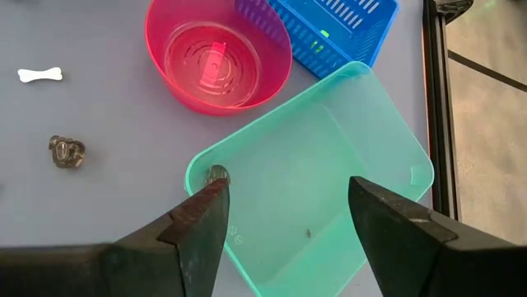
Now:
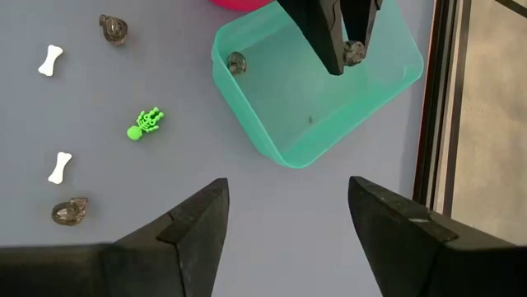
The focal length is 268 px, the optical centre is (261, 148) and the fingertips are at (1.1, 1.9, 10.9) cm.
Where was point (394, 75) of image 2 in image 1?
[399, 176]
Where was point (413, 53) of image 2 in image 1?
[417, 151]
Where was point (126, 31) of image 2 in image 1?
[82, 154]
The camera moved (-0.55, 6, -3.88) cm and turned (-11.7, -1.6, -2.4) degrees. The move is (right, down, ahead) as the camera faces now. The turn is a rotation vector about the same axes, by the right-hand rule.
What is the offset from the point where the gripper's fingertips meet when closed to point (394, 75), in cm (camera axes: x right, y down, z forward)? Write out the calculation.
Match in image 1: (399, 176)
Lens distortion: small
With the camera's turn undone = (399, 176) rotated by (11.7, 1.6, 2.4) degrees = (408, 127)
Parallax in y = 127 - 75 = 52 px
Pixels from centre = 127 - 148 = -21 px
Depth = (focal length * move down - pixels from centre * move ahead) / parallax = (268 * 6 - (-21) * (-3.88)) / 52 = (1608 - 81.48) / 52 = 1526.52 / 52 = 29.4 cm
Right of the camera = (x - centre x) * depth / focal length = (394 - 261) * 29.4 / 268 = 14.6 cm
Down from the camera = (y - centre y) * depth / focal length = (75 - 148) * 29.4 / 268 = -8.0 cm
From the fingertips = (right, down, depth) - fingertips = (14.6, -8.0, 29.4) - (1.1, 1.9, 10.9) = (13.5, -9.9, 18.5) cm
Would the fingertips close on that exact spot? no
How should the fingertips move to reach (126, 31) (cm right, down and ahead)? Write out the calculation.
Match in image 1: (82, 154)
Lens distortion: small
With the camera's turn undone = (82, 154) rotated by (11.7, 1.6, 2.4) degrees = (90, 92)
Parallax in y = 92 - 31 = 61 px
Pixels from centre = 92 - 148 = -56 px
Depth = (focal length * move down - pixels from centre * move ahead) / parallax = (268 * 6 - (-56) * (-3.88)) / 61 = (1608 - 217.28) / 61 = 1390.72 / 61 = 22.8 cm
Right of the camera ≈ -11.7 cm
Down from the camera ≈ -10.0 cm
From the fingertips = (right, down, depth) - fingertips = (-11.7, -10.0, 22.8) - (1.1, 1.9, 10.9) = (-12.8, -11.9, 11.9) cm
Would the fingertips close on that exact spot? no
